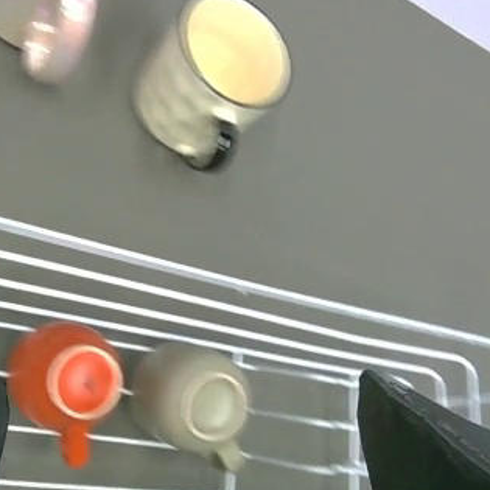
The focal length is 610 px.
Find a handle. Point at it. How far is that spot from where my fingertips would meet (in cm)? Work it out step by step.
Where the fingertips would meet: at (180, 387), depth ≈ 14.9 cm
Handle: at (224, 148), depth ≈ 41.1 cm
Ahead = object depth - fingertip depth = 41.1 - 14.9 = 26.2 cm
Right of the fingertips ≈ 3.2 cm
Down from the fingertips ≈ -12.8 cm
Distance = sqrt(ahead^2 + right^2 + down^2) = sqrt(26.2^2 + 3.2^2 + (-12.8)^2) = 29.3 cm
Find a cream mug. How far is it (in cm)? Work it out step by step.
Pixel: (218, 94)
Opposite edges: (162, 143), (262, 14)
Size in the image = sqrt((262 - 162)^2 + (143 - 14)^2) = 163 px
Real size ≈ 11.6 cm
Depth = focal length * real size / size in the image = 610 * 11.6 / 163 = 43.4 cm
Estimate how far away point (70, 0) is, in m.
0.35
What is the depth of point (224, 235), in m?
0.48
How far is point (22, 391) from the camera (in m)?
0.34
